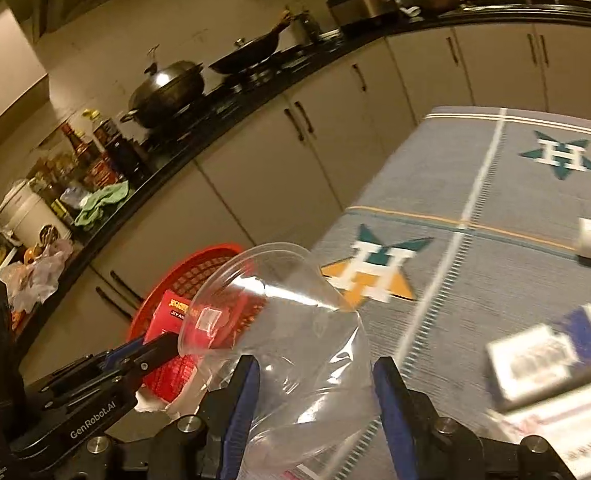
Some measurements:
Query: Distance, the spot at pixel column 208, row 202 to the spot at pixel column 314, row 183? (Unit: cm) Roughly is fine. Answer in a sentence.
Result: The distance from the spot at pixel column 208, row 202 to the spot at pixel column 314, row 183 is 43 centimetres.
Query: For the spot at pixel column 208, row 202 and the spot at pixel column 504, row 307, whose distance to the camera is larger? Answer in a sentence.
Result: Of the pair the spot at pixel column 208, row 202 and the spot at pixel column 504, row 307, the one farther out is the spot at pixel column 208, row 202.
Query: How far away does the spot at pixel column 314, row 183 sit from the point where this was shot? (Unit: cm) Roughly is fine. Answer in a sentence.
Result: The z-distance from the camera to the spot at pixel column 314, row 183 is 114 centimetres.
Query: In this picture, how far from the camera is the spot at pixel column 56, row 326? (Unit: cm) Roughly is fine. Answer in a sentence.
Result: The spot at pixel column 56, row 326 is at a depth of 61 centimetres.
